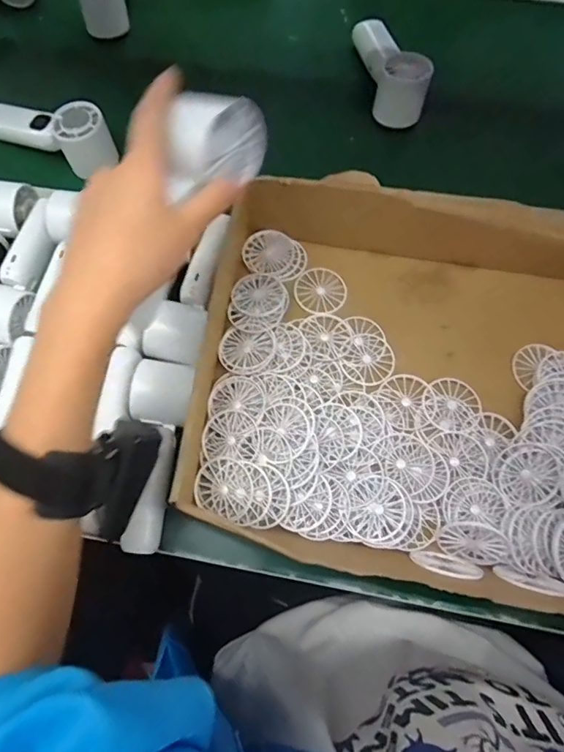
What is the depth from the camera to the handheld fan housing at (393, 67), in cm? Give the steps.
Opposite edges: (377, 18), (407, 128)
Actual span parallel to the image plane ≈ 13.1 cm
Apparent span = √((407 − 377)² + (128 − 18)²) = 114 px
Focal length ≈ 480 px
Depth = focal length × actual span / apparent span = 480 × 13.1 / 114 = 55.2 cm
